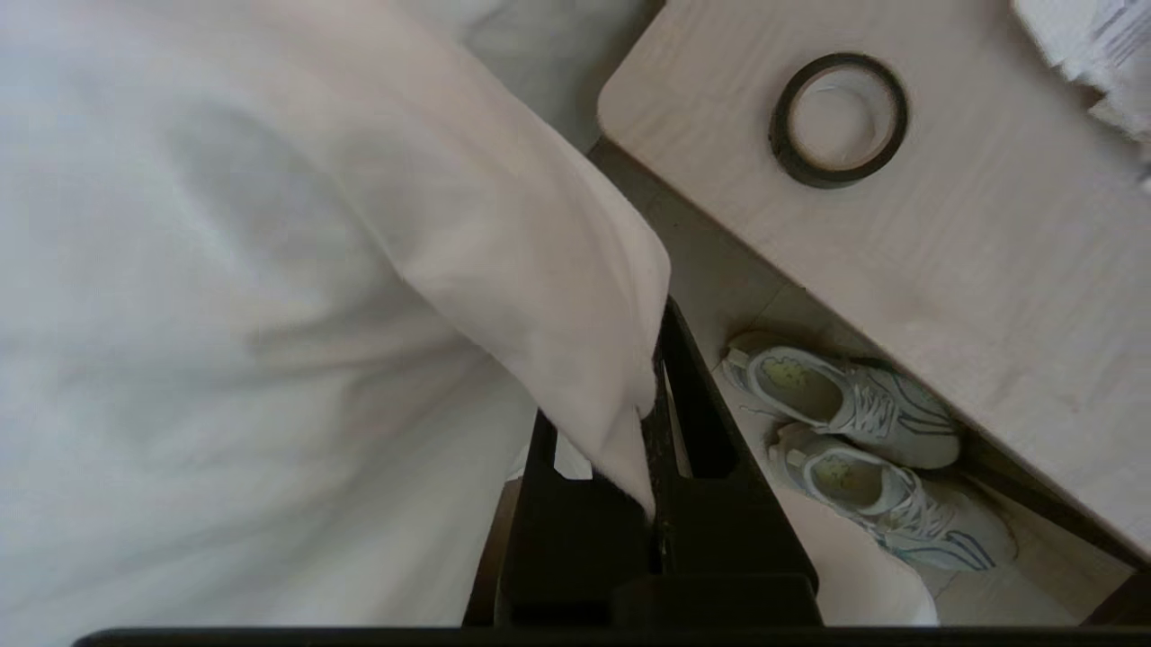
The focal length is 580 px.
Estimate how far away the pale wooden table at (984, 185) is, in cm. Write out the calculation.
Real size ≈ 16.1 cm
Endpoints: (866, 336), (1064, 84)
Apparent size = √((1064 − 866)² + (336 − 84)²) = 320 px
Depth = focal length × real size ÷ apparent size = 580 × 16.1 ÷ 320 = 29.2 cm
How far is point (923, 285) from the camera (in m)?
0.30
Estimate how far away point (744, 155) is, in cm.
29.9
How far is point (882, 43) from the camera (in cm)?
29.6
